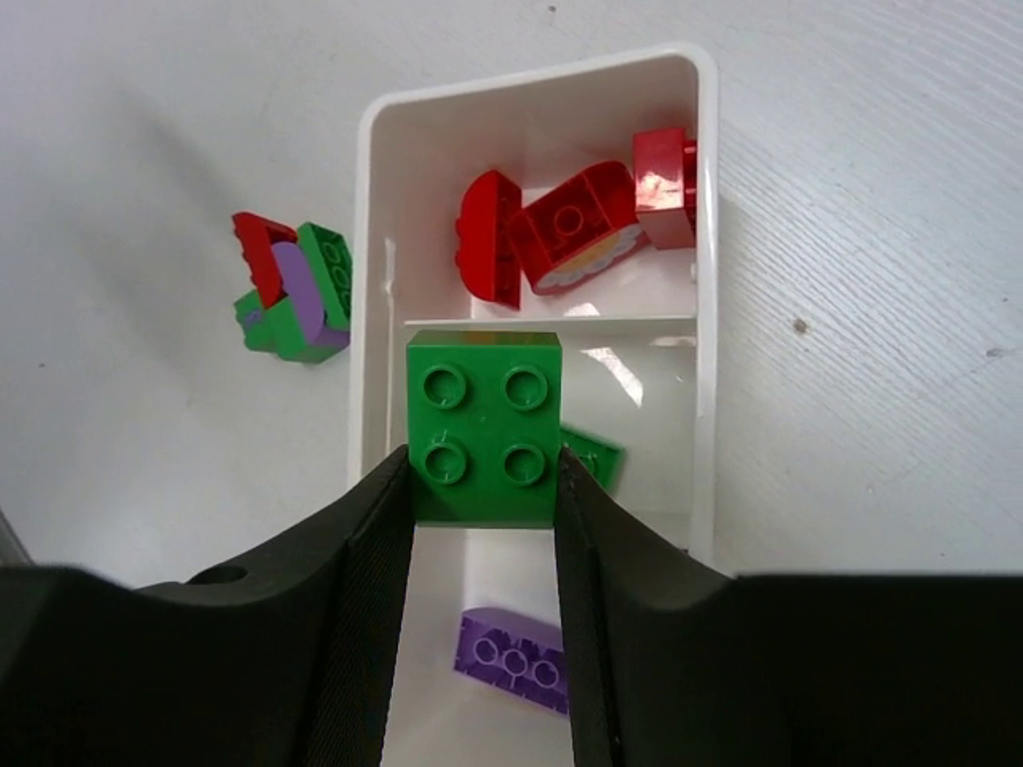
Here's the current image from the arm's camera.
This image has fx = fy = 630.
- If the green square brick at [485, 390] were exchanged with the purple half-round brick at [296, 275], would the green square brick at [485, 390] have to travel rightward in the camera's view?
= no
- Which sideways nudge to the green square brick at [485, 390] is the risky one with the purple half-round brick at [296, 275] nearby, left or right from the camera's view?
= left
- Sorting objects by depth in ascending order, with depth measured from the camera, which comes last, the green square brick at [485, 390] or the purple half-round brick at [296, 275]?
= the purple half-round brick
- If a portrait-mode effect kept the foreground crisp and blurred the background, which of the green square brick at [485, 390] or the purple half-round brick at [296, 275] would end up sharper?
= the green square brick
